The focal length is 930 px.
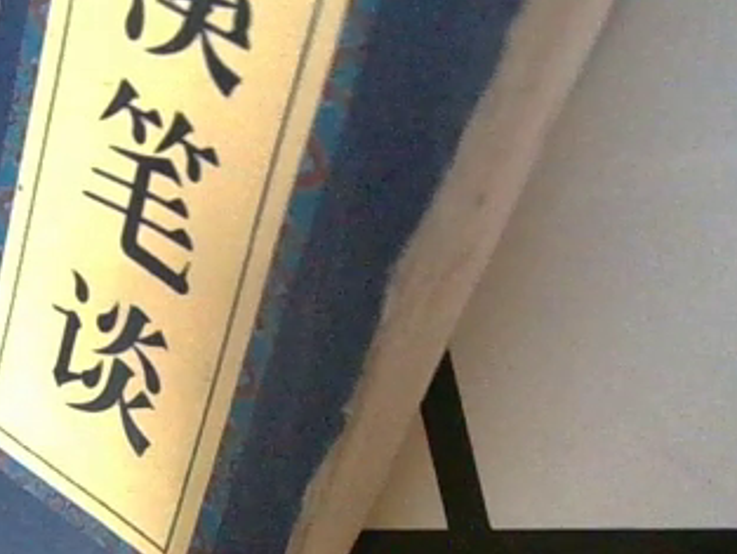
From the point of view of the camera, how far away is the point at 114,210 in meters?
0.08

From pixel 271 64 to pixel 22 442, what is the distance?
0.05 m

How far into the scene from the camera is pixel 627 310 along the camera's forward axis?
7.3 cm

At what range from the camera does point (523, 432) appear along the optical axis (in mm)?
79

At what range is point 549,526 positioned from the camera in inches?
3.14

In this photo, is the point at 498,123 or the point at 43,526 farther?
the point at 43,526

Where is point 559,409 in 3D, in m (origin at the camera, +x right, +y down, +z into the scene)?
(0.015, 0.011, 0.077)

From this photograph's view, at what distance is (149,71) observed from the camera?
7.2 cm

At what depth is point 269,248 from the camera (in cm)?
7.1

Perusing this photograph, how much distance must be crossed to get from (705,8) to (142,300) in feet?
0.15

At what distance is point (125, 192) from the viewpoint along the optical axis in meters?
0.08

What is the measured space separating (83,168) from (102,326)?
0.55 inches

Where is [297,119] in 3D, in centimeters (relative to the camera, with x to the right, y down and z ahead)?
(-0.5, -1.1, 6.7)

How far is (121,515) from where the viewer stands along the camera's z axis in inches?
3.33

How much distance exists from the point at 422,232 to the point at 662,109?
19mm

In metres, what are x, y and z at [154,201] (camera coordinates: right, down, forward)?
(-0.018, -0.006, 0.075)

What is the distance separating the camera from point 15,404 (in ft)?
0.29

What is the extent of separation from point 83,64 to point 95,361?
26 millimetres
